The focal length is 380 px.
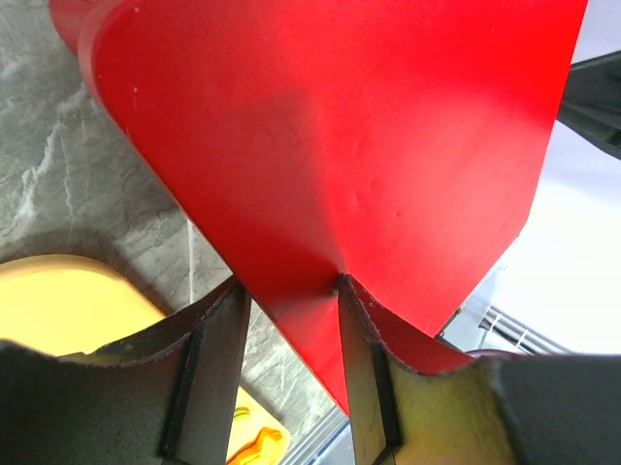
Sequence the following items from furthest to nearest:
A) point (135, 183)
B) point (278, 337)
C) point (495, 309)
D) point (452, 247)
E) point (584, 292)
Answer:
point (495, 309) > point (584, 292) > point (278, 337) > point (452, 247) > point (135, 183)

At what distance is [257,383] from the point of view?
0.280m

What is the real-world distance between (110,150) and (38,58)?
1.33 inches

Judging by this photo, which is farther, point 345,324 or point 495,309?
point 495,309

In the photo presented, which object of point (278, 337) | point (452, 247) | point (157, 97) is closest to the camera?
point (157, 97)

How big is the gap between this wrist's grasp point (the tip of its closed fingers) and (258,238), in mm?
43

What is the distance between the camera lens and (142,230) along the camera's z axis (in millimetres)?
157

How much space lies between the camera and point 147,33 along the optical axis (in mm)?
72

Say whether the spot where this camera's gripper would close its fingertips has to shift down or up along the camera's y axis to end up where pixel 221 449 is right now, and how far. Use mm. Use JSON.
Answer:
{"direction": "down", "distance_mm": 42}

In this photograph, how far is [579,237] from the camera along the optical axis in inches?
22.05

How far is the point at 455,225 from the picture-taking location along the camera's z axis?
205 millimetres

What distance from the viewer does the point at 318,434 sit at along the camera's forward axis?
0.423m

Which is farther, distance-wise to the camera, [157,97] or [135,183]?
[135,183]

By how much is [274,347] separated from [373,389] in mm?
208

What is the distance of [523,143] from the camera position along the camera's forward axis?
223 mm

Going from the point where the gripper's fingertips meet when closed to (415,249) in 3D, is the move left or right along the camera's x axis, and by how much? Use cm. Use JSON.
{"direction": "right", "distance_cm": 5.7}

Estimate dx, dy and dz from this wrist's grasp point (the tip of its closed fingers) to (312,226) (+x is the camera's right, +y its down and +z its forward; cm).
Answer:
(0.7, -2.1, -2.4)

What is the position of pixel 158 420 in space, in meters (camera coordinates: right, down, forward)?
(-0.025, 0.031, 0.062)

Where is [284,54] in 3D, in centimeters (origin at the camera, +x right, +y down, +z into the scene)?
(-0.6, -4.4, 9.2)

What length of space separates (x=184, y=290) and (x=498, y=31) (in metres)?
0.182

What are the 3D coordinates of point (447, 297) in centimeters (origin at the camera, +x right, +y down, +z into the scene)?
(8.9, 4.1, 24.4)

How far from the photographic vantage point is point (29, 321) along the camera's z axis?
13.7cm

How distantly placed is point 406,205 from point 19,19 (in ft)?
0.462

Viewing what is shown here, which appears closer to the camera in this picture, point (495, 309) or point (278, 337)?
point (278, 337)

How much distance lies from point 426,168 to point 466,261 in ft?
0.344

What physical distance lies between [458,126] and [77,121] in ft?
0.479

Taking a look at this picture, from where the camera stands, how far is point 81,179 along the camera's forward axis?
13.2 centimetres
